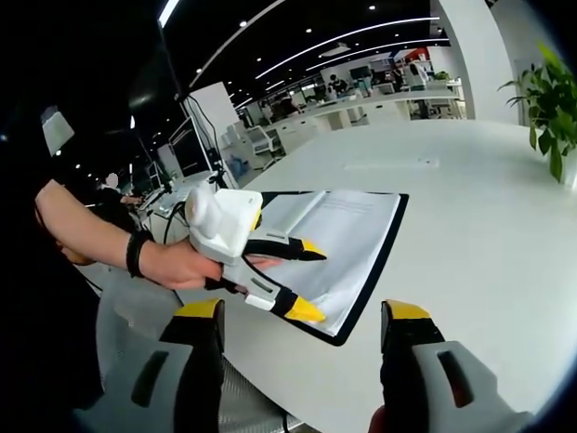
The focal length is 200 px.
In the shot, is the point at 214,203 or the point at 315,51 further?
the point at 315,51

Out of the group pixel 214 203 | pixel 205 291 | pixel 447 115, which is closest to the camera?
pixel 214 203

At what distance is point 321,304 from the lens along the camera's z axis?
0.744 feet

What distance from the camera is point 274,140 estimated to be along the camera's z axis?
11.044ft

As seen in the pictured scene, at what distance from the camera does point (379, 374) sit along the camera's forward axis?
134mm

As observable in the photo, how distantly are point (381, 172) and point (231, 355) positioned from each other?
1.701 ft

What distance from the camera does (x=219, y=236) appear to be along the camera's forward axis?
0.185 meters

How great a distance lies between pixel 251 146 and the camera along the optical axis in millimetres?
3563

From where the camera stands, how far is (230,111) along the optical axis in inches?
168.14

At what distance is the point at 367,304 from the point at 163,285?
10.37 inches

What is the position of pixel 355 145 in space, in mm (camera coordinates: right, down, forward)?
(269, -290, 728)

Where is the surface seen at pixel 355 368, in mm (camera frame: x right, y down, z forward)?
(68, 162, 153)

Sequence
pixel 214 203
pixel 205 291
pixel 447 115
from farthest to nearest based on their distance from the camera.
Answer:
pixel 447 115 → pixel 205 291 → pixel 214 203

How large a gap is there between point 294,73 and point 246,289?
20.438 ft

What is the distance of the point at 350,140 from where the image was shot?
32.02 inches

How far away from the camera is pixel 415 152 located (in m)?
0.485

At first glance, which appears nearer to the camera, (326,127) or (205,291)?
(205,291)

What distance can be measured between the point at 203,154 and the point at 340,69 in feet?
19.089

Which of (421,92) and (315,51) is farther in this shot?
(315,51)

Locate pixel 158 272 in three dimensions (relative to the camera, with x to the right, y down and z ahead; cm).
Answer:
(-15.8, 6.7, 19.2)

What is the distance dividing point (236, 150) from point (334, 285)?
4.236m

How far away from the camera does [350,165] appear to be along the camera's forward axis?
57.7 cm

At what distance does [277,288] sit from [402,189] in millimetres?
338
